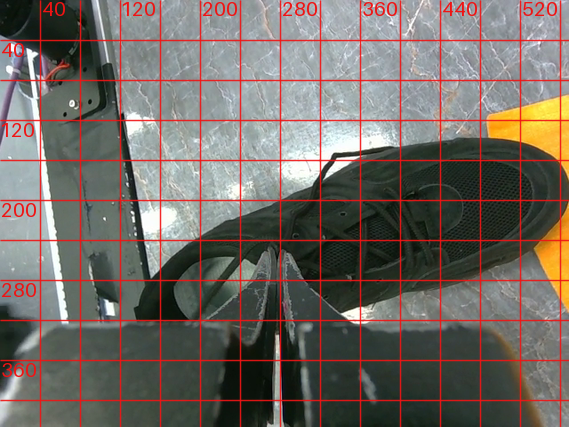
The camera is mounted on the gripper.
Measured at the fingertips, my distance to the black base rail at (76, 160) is 35.4 centimetres.
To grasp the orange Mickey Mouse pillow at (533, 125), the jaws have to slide right.
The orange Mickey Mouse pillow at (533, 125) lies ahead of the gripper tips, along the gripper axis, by 12.0 centimetres.
